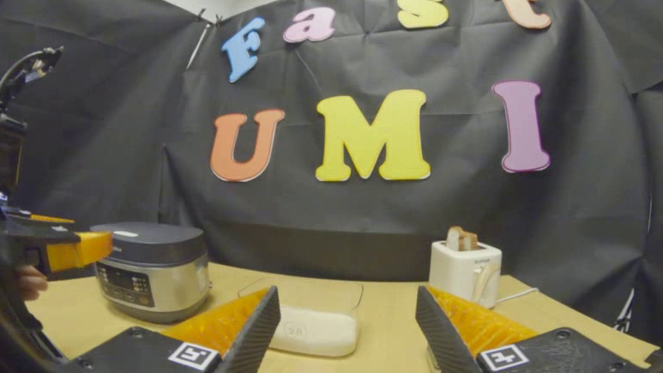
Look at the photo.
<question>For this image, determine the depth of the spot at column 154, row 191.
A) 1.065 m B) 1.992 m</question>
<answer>A</answer>
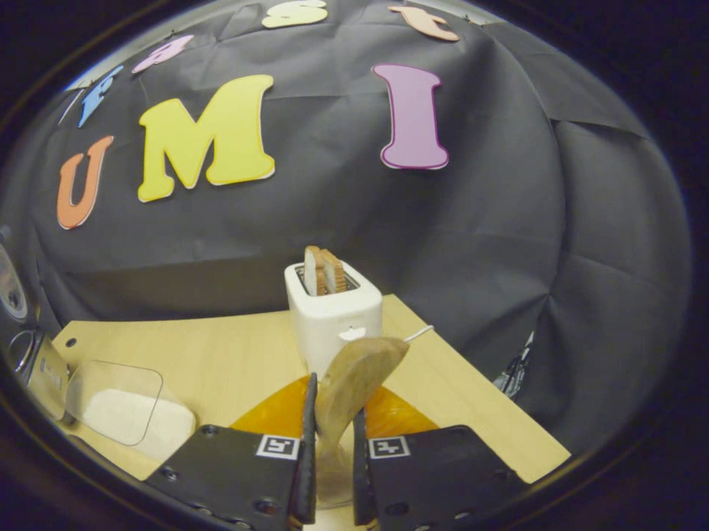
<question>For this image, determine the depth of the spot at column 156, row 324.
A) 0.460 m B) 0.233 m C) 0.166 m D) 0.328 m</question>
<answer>A</answer>
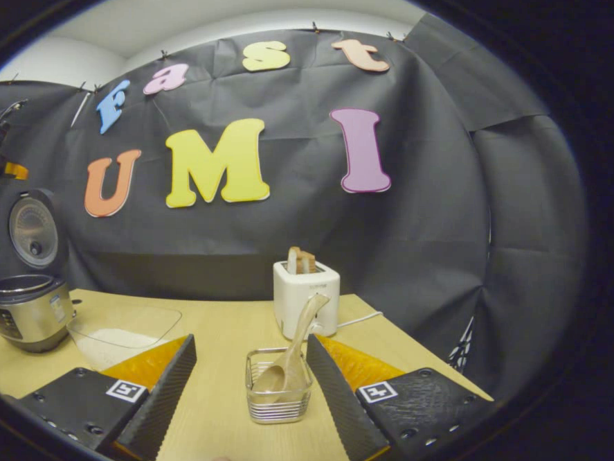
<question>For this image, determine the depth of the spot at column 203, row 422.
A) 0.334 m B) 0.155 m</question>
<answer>B</answer>
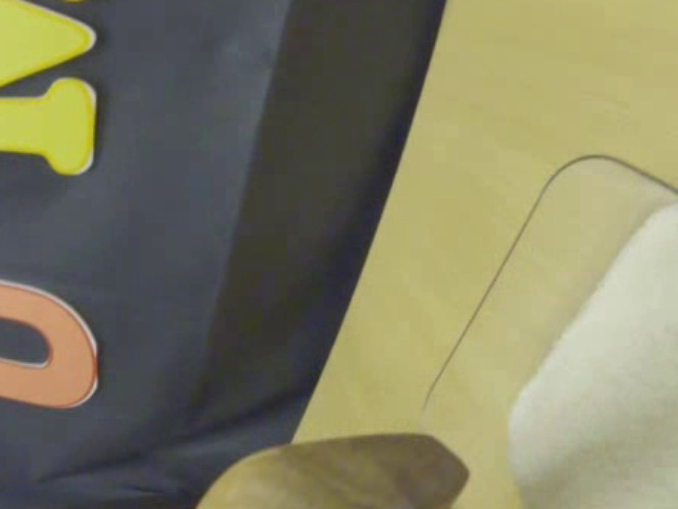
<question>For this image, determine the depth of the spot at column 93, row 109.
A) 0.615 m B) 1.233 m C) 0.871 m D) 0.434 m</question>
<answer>D</answer>
